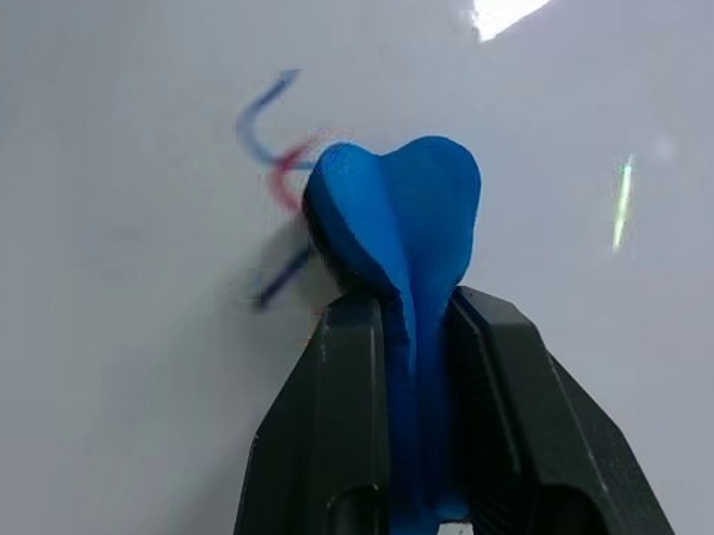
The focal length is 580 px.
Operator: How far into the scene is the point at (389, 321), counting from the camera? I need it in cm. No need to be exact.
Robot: Depth: 9 centimetres.
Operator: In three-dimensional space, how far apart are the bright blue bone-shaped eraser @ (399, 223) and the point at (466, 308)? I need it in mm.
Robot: Roughly 25 millimetres in a straight line.
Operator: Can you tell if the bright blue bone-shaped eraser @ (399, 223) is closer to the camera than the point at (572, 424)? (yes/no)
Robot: No
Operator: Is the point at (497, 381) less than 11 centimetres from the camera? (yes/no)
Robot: Yes
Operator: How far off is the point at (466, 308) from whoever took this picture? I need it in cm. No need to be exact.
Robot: 8 centimetres from the camera.
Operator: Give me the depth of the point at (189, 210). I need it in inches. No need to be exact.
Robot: Roughly 5 inches.
